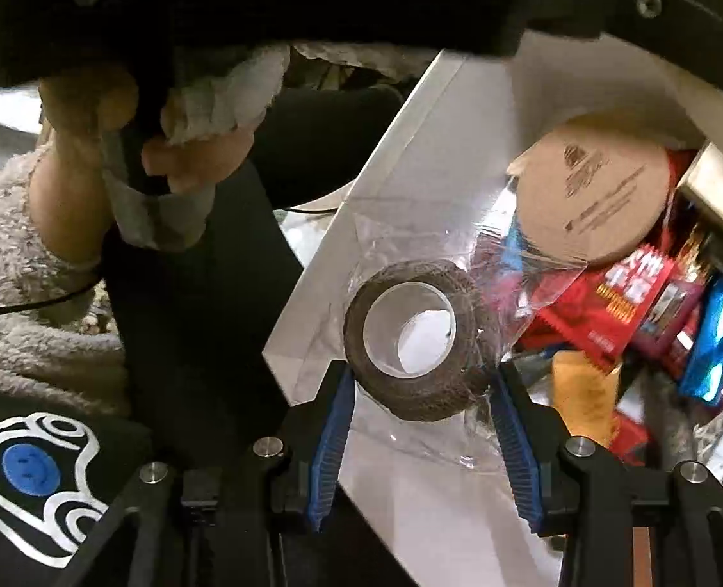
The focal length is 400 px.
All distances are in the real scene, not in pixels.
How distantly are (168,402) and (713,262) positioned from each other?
0.328 metres

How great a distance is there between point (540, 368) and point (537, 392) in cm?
1.5

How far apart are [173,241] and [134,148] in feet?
0.171

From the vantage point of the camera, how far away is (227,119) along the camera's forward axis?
0.094m

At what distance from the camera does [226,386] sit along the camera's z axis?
9.85 inches

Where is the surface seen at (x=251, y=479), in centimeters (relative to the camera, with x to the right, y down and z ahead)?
(-2.3, 3.7, 7.2)

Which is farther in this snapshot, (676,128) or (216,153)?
(676,128)

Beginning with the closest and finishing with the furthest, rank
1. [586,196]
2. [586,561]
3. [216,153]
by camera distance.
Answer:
1. [586,561]
2. [216,153]
3. [586,196]

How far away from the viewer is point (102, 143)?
10.3cm

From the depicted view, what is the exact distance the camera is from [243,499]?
6.6cm

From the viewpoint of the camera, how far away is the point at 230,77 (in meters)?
0.083

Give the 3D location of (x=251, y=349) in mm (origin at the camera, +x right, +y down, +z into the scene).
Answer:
(-77, 39, 265)

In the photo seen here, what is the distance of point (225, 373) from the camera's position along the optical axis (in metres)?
0.253

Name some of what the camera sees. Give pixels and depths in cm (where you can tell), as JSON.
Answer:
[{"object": "round brown disc", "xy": [593, 196], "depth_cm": 17.6}, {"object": "brown tape roll", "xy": [414, 337]}]

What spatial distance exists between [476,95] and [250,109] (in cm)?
16.3

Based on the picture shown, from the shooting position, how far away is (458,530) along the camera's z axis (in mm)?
174

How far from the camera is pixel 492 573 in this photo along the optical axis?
0.152 m

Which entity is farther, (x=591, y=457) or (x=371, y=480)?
(x=371, y=480)
